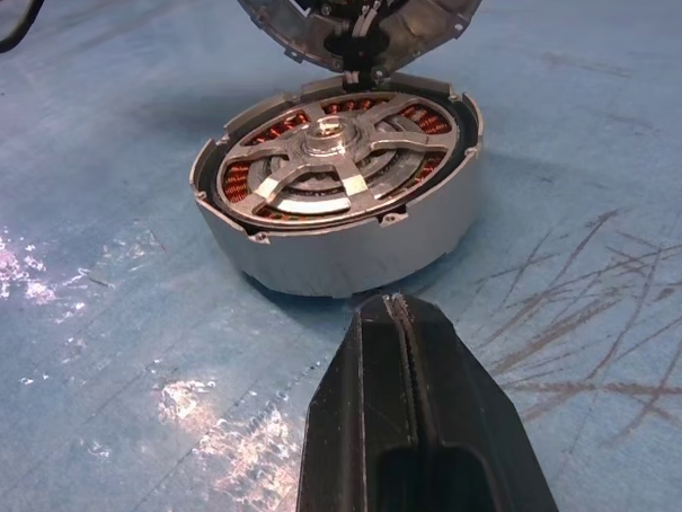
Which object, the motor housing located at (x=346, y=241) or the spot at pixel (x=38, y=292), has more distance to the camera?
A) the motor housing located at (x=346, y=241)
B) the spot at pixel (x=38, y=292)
B
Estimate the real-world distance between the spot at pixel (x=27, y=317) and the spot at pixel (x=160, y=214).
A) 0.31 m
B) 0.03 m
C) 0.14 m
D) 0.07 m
D
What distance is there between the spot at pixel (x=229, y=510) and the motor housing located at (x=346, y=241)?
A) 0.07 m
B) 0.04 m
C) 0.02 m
A
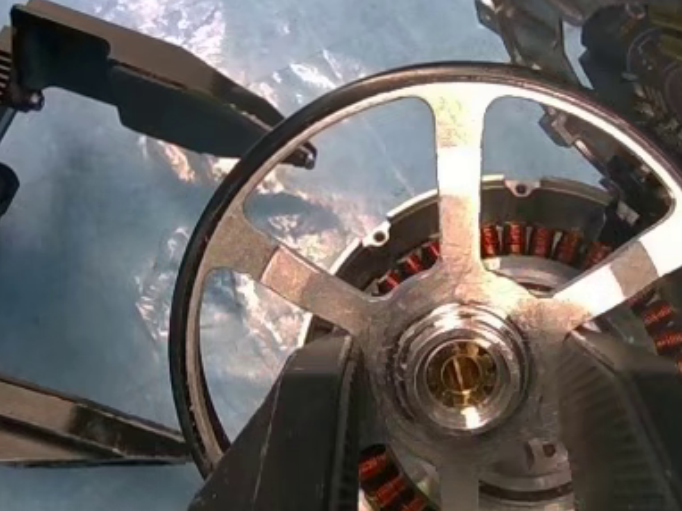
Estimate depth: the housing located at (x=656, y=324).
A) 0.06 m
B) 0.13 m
B
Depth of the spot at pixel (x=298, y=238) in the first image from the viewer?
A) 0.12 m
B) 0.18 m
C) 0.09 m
A
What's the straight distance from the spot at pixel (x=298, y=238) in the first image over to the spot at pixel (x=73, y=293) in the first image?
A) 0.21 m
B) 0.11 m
B
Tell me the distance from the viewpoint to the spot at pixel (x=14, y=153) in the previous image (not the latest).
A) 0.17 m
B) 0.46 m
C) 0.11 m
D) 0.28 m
D
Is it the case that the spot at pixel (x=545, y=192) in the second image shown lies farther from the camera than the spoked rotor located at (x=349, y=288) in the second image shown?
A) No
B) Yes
B
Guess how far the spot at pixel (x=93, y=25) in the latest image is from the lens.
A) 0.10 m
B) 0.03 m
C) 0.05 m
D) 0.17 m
D
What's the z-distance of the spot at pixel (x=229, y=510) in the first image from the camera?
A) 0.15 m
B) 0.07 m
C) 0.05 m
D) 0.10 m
D
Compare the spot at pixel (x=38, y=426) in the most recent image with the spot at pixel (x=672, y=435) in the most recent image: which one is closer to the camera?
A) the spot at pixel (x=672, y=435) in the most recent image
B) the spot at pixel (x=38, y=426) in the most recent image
A
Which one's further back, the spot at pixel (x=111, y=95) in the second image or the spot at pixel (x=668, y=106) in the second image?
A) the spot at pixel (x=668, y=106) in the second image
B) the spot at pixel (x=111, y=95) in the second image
B
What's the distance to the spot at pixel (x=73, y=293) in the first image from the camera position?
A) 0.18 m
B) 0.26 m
A
